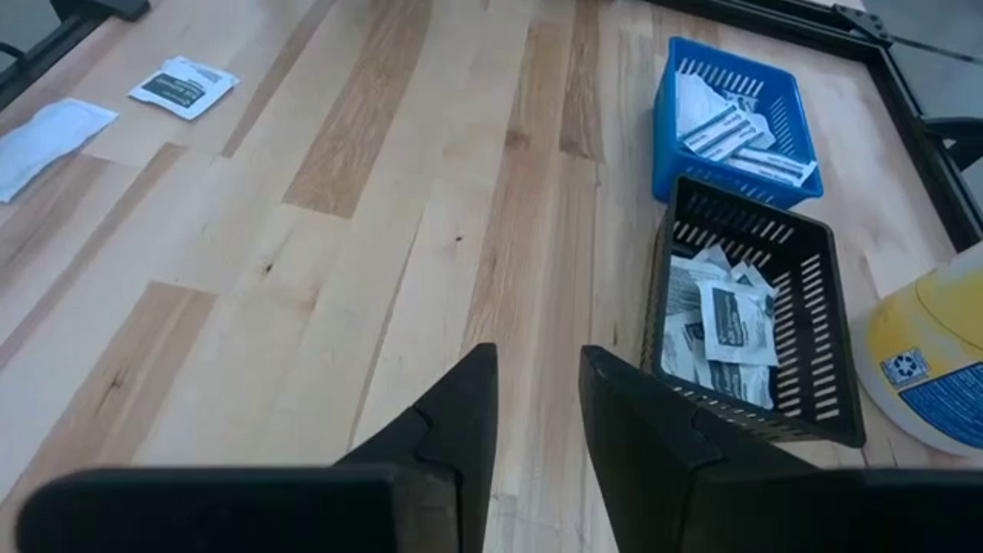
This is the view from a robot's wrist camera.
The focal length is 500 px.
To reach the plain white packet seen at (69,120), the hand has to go left.
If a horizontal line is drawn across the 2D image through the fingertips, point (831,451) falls below it.
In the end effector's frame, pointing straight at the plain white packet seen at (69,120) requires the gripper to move up.
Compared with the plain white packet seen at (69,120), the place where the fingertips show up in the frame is lower.
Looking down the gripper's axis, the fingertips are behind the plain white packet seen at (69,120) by 23.7 centimeters.
